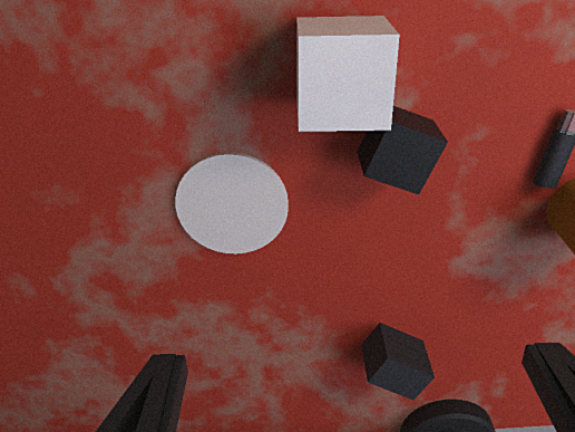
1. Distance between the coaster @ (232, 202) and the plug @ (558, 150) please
around 23.3 cm
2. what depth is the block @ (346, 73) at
around 31.4 cm
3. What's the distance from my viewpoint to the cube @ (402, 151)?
around 35.4 cm
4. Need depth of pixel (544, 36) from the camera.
around 35.8 cm
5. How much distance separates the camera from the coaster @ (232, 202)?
around 41.3 cm
